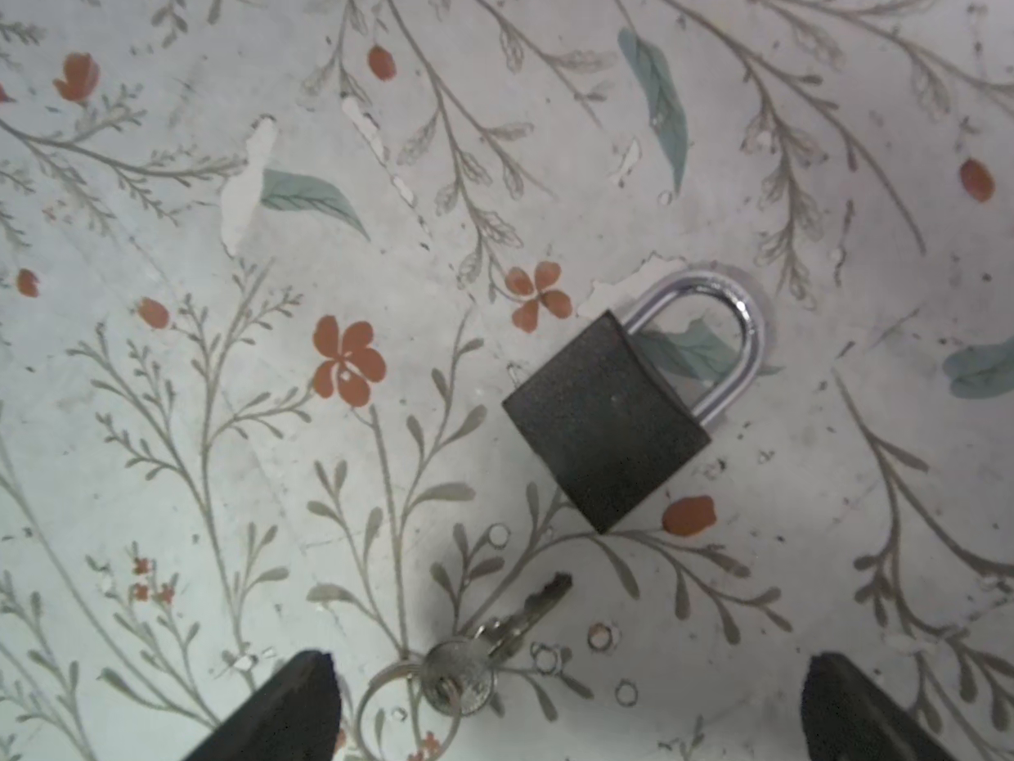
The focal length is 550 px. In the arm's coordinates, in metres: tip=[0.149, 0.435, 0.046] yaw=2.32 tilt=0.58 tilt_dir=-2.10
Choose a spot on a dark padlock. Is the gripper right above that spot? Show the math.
Dark padlock: at (596, 411)
Where the gripper would land: (585, 636)
Error right in the picture ≈ 0.005 m
Error up in the picture ≈ 0.045 m
Picture right, in the arm's axes = (cos(yaw), sin(yaw)) = (cos(2.32), sin(2.32)) = (-0.681, 0.732)
Picture up, in the arm's axes = (-sin(yaw), cos(yaw)) = (-0.732, -0.681)
Move = error right · picture right + error up · picture up = 0.005 · (-0.681, 0.732) + 0.045 · (-0.732, -0.681) = (-0.036, -0.027) m
Goal = tip + move = (0.149, 0.435) + (-0.036, -0.027) = (0.113, 0.408) m
Length of the move = √((-0.036)² + (-0.027)²) = 0.045 m
Lined up (within 0.02 m)? 0.045 ≥ 0.02, so no
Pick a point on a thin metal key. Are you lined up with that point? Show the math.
Thin metal key: at (459, 666)
Where the gripper would land: (585, 636)
Error right in the picture ≈ -0.028 m
Error up in the picture ≈ -0.007 m
Picture right, in the arm's axes = (cos(yaw), sin(yaw)) = (cos(2.32), sin(2.32)) = (-0.681, 0.732)
Picture up, in the arm's axes = (-sin(yaw), cos(yaw)) = (-0.732, -0.681)
Move = error right · picture right + error up · picture up = -0.028 · (-0.681, 0.732) + (-0.007) · (-0.732, -0.681) = (0.024, -0.016) m
Goal = tip + move = (0.149, 0.435) + (0.024, -0.016) = (0.173, 0.419) m
Length of the move = √(0.024² + (-0.016)²) = 0.029 m
Lined up (within 0.02 m)? 0.029 ≥ 0.02, so no
